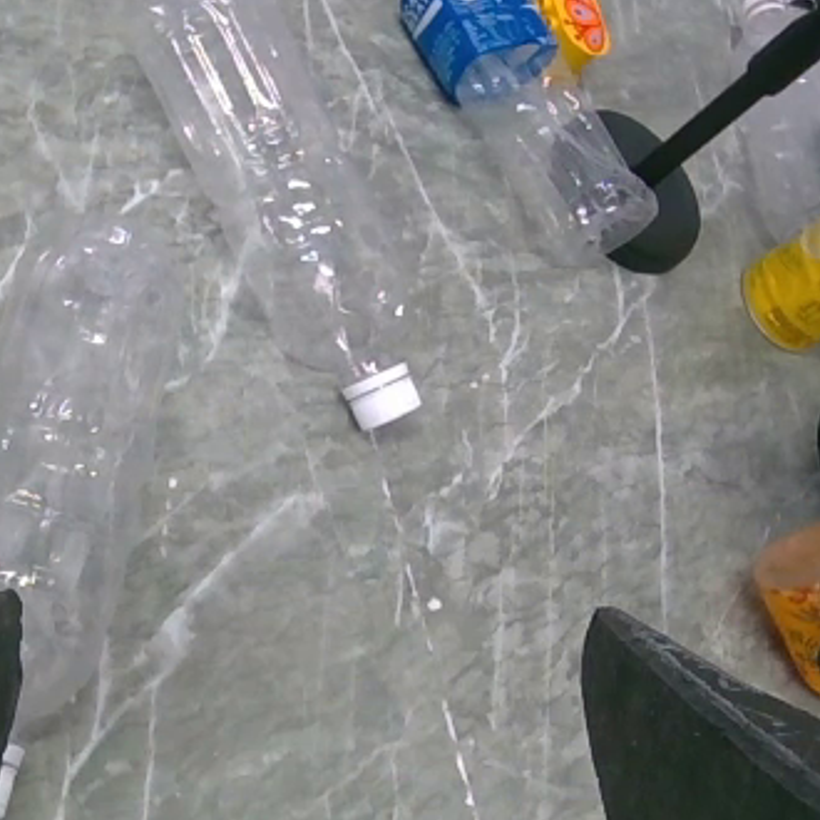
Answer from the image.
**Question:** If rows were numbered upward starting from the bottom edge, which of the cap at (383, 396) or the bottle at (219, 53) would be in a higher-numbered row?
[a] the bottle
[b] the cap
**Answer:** a

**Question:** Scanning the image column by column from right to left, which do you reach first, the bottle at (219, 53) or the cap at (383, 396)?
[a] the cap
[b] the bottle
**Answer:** a

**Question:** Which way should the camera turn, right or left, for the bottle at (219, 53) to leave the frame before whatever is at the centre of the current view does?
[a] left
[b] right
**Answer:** b

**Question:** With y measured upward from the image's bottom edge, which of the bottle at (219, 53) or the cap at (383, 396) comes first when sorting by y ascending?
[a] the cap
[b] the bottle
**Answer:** a

